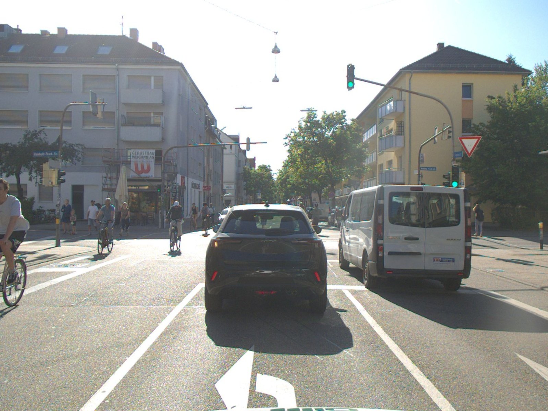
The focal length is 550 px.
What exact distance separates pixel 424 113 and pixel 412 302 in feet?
125

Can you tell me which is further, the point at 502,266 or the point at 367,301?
the point at 502,266

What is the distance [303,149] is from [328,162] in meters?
3.12

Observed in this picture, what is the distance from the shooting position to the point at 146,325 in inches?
283

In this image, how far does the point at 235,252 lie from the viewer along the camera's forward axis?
7.59 metres

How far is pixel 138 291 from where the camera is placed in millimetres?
9958

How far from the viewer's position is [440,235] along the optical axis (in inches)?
392

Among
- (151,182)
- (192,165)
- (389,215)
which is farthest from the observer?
(192,165)

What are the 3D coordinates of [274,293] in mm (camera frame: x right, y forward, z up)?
(5, 7609, -1144)

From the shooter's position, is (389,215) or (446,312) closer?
(446,312)

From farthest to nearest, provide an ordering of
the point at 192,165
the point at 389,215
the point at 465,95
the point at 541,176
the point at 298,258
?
the point at 192,165 → the point at 465,95 → the point at 541,176 → the point at 389,215 → the point at 298,258

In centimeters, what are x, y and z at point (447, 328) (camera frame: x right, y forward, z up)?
(224, 710, -152)

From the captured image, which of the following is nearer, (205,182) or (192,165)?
(192,165)

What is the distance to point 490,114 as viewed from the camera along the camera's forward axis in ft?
147

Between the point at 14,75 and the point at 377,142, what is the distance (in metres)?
34.3

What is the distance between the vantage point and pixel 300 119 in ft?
182

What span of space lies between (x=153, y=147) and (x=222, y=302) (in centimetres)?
3858

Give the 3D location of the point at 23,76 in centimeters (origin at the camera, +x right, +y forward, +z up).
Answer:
(-2024, 4501, 990)

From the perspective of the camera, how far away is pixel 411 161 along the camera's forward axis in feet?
147

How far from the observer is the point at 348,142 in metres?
50.4

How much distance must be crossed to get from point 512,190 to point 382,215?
31.3 metres

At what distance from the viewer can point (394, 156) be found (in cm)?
4883

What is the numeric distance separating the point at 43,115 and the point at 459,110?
3379 centimetres
